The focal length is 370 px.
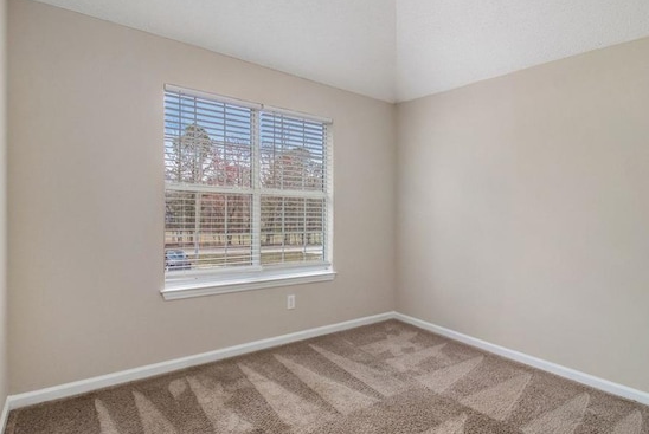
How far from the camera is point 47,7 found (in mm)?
2293

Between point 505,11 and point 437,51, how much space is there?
0.65 m

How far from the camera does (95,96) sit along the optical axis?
2433 mm

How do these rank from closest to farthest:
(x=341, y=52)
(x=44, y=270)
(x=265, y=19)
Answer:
(x=44, y=270), (x=265, y=19), (x=341, y=52)

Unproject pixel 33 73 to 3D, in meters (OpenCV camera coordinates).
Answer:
(-1.72, -0.85, 2.25)

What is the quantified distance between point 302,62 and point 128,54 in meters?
1.31

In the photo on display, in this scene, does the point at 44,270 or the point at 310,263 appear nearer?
the point at 44,270

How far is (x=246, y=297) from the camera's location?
10.0 feet

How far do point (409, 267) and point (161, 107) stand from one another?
273cm

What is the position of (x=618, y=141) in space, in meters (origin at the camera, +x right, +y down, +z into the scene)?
(1.95, -0.50, 2.37)

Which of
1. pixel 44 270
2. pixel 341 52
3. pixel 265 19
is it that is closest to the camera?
pixel 44 270

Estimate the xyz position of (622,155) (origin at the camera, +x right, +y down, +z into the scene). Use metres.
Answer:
(1.96, -0.40, 2.36)

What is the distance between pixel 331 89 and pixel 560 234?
2.34 m

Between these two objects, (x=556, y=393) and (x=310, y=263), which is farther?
(x=310, y=263)

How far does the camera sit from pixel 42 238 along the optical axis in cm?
226

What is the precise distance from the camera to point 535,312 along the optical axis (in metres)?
2.80

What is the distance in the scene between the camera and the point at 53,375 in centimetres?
229

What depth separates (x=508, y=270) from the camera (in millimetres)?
2988

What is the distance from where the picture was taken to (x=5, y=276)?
2.08 m

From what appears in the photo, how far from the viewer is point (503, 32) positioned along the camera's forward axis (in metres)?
2.70

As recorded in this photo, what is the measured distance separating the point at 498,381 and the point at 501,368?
0.25m

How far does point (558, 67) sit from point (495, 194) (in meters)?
1.03
